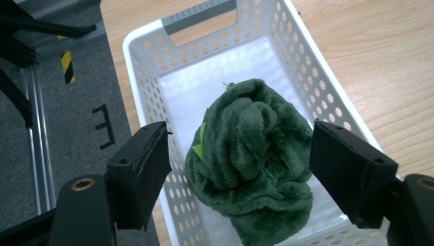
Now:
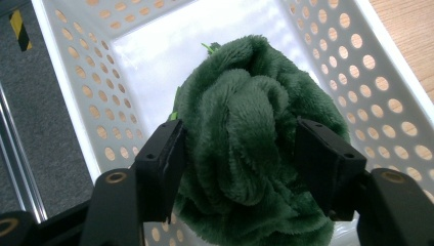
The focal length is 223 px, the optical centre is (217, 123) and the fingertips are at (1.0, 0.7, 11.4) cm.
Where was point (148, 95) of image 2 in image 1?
[182, 116]
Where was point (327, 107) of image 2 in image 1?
[302, 125]
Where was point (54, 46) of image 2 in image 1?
[134, 79]
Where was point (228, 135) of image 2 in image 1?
[237, 130]
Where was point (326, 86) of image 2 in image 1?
[309, 115]
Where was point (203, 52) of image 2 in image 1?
[223, 88]
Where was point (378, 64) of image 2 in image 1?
[334, 99]
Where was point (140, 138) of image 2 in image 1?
[174, 145]
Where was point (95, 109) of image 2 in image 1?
[152, 120]
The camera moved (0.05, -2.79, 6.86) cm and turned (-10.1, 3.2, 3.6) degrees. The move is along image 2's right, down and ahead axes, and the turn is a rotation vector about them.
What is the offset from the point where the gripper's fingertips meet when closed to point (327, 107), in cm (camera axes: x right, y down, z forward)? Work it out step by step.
Match in image 1: (302, 125)
Lens distortion: small
Corrected for the turn = (302, 125) rotated by (10.1, -3.2, -3.6) degrees = (288, 81)
Parallax in x = 288 - 327 = -39 px
Pixels from centre = 288 - 217 = 71 px
Depth = (focal length × move right - pixels from centre × move ahead) / parallax = (223 × 0.05 - 71 × 6.86) / (-39) = (11.15 - 487.06) / (-39) = -475.91 / (-39) = 12.2 cm
Right of the camera = (x - centre x) × depth / focal length = (327 - 217) × 12.2 / 223 = 6.0 cm
Down from the camera = (y - centre y) × depth / focal length = (107 - 123) × 12.2 / 223 = -0.9 cm
Offset = (right, down, depth) - fingertips = (6.0, -0.9, 12.2) - (1.0, 0.7, 11.4) = (5.0, -1.6, 0.8) cm
If I closed now, would that point be between the fingertips? no
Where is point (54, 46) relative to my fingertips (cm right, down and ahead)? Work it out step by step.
Match in image 1: (134, 79)
Lens distortion: small
Corrected for the turn = (134, 79) rotated by (10.1, -3.2, -3.6) degrees = (111, 41)
Parallax in x = 111 - 54 = 57 px
Pixels from centre = 111 - 217 = -106 px
Depth = (focal length × move right - pixels from centre × move ahead) / parallax = (223 × 0.05 - (-106) × 6.86) / 57 = (11.15 - (-727.16)) / 57 = 738.31 / 57 = 13.0 cm
Right of the camera = (x - centre x) × depth / focal length = (54 - 217) × 13.0 / 223 = -9.5 cm
Down from the camera = (y - centre y) × depth / focal length = (46 - 123) × 13.0 / 223 = -4.5 cm
Offset = (right, down, depth) - fingertips = (-9.5, -4.5, 13.0) - (1.0, 0.7, 11.4) = (-10.5, -5.2, 1.6) cm
If I closed now, would that point be between the fingertips? no
